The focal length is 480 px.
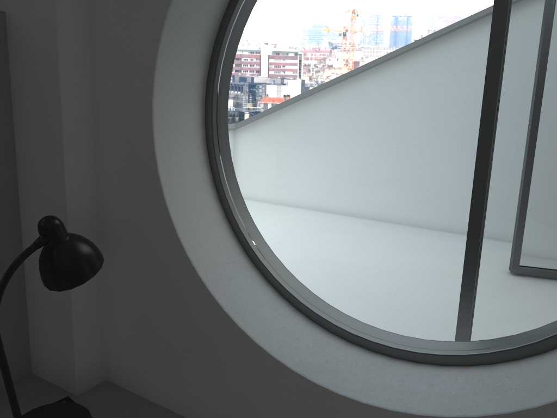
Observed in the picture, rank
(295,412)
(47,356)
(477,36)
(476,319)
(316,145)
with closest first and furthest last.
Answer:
(295,412) → (47,356) → (477,36) → (316,145) → (476,319)

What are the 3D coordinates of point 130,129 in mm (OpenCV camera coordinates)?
(-492, -217, 1607)

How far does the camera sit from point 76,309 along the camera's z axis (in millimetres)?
1728

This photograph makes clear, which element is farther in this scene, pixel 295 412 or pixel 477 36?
pixel 477 36

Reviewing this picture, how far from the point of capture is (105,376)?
1.88 m

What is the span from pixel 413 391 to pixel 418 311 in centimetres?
1848

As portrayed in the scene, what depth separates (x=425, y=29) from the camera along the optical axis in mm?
30976

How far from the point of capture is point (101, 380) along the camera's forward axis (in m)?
1.87

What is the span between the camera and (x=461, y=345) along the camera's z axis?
1698cm

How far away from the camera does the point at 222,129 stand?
19001 mm

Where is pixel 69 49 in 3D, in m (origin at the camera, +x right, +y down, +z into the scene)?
(-0.68, -0.47, 1.57)

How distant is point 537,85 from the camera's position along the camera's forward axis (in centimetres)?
3294

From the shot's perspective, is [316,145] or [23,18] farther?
[316,145]

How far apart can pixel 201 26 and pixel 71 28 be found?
0.42m

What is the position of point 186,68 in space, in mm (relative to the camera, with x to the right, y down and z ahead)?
(-311, -426, 1628)

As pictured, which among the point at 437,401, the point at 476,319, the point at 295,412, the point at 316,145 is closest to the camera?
the point at 437,401

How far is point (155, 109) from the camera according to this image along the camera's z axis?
155 centimetres

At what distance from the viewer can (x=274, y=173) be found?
22072 mm

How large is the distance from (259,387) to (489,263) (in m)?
36.7

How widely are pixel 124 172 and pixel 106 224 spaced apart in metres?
0.22

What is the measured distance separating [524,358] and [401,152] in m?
20.4

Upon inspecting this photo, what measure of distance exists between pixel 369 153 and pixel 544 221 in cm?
2864

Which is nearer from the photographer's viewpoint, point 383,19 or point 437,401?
point 437,401
